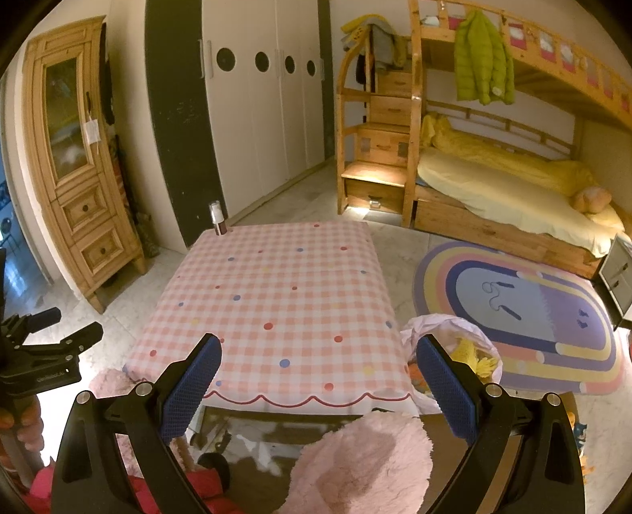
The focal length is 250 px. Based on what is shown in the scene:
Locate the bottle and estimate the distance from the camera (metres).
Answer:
(218, 223), 0.620 metres

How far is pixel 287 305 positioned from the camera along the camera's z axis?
42.1 centimetres

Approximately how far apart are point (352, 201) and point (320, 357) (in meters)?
1.476

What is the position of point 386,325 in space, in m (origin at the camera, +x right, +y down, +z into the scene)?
(0.116, 0.112, 0.389)

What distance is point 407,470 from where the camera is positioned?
0.175 m

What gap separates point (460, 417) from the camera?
0.201ft

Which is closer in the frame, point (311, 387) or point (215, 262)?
point (311, 387)

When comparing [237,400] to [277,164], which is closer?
[237,400]

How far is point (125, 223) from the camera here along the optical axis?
3.343ft

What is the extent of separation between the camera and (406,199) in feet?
4.487

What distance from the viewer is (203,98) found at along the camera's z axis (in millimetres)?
1061

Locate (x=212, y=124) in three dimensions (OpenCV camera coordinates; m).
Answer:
(-0.589, -0.765, 1.196)

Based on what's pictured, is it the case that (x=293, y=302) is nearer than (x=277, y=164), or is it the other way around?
(x=293, y=302)

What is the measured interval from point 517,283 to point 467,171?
29.28 inches

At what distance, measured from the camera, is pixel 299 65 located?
169.8 cm

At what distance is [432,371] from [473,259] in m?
1.345

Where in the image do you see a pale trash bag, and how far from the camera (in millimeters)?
(456, 350), 515 millimeters

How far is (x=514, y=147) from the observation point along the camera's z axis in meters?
1.788

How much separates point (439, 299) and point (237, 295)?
85.1 cm
